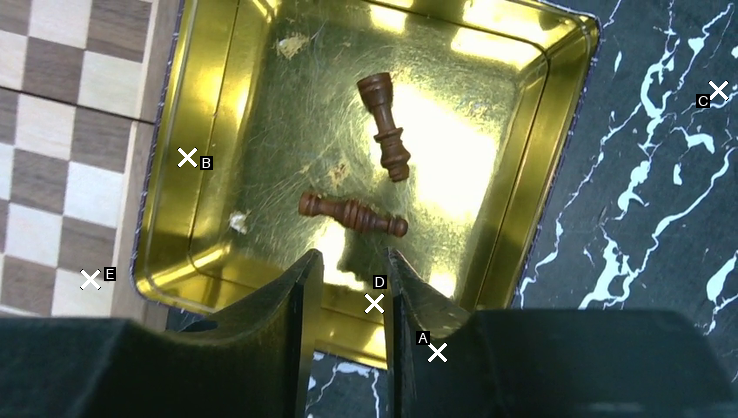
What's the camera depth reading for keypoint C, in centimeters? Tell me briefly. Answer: Along the camera's viewing axis, keypoint C is 19.6 cm out.
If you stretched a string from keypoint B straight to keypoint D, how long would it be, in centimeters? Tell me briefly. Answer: Going straight from keypoint B to keypoint D covers 12.7 cm.
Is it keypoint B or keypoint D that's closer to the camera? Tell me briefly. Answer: Of keypoint B and keypoint D, the camera is closer to keypoint B.
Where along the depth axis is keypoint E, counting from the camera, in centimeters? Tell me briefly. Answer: The camera is separated from keypoint E by 20.4 cm.
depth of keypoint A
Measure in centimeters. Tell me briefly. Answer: Keypoint A has a depth from the camera of 5.3 cm.
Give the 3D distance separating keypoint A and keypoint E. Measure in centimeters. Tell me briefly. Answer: The estimated distance from keypoint E to keypoint A is 22.2 cm.
